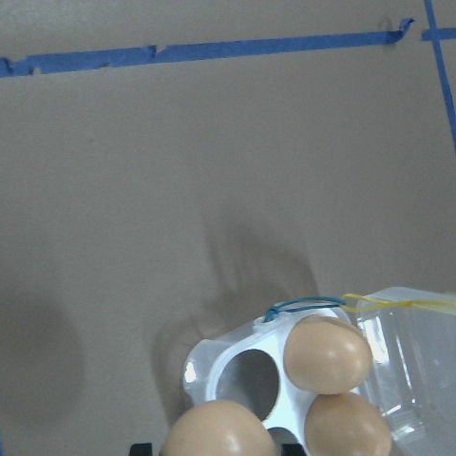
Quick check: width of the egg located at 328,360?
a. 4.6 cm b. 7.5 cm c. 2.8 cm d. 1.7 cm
a
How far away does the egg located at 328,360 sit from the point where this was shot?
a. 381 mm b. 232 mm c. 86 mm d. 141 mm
b
